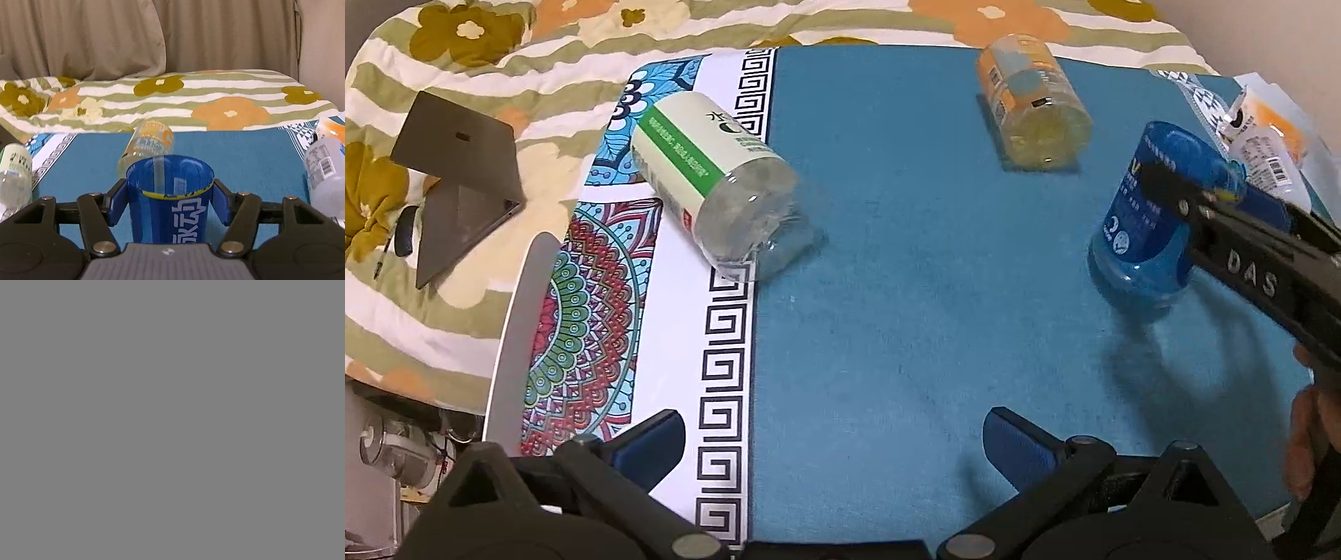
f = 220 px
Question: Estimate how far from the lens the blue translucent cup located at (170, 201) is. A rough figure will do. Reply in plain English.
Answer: Around 11 centimeters.

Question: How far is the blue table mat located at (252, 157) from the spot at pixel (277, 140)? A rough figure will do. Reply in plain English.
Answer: My estimate is 6 centimeters.

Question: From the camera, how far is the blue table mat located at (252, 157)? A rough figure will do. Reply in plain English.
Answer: Looks like 29 centimeters.

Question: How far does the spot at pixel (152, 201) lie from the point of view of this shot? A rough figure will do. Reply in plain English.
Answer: Around 11 centimeters.

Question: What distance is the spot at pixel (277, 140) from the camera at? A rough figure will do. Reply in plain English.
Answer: 31 centimeters.

